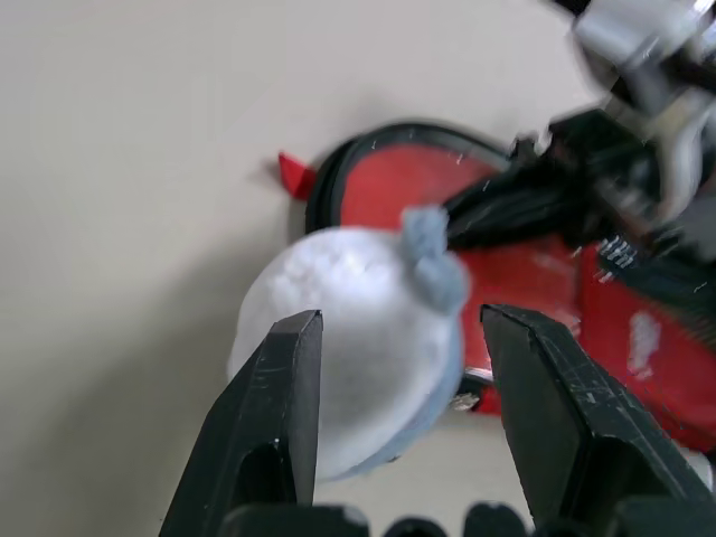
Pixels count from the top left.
Input: The spot at (x=512, y=226) farther than the spot at (x=251, y=298) by? [centimeters]
Output: 6.9
Input: How far is the fluffy pale blue-white pompom seen at (x=358, y=335) from me, looking through this camera? [centimeters]
Output: 11.7
Input: For this image, determine the depth of the spot at (x=312, y=184). [centimeters]
Output: 19.8
Input: The spot at (x=477, y=246) is how far from the camera? [centimeters]
Output: 21.0
Input: does the camera sit more than 30 centimeters from the spot at (x=379, y=276)
Return a boolean.
Output: false
Input: What is the true 3D distance from the spot at (x=512, y=226) to the fluffy pale blue-white pompom seen at (x=358, y=335)? [centimeters]
Output: 11.3
Input: How far does the spot at (x=361, y=162) lie from the point of view of this shot? [centimeters]
Output: 21.5
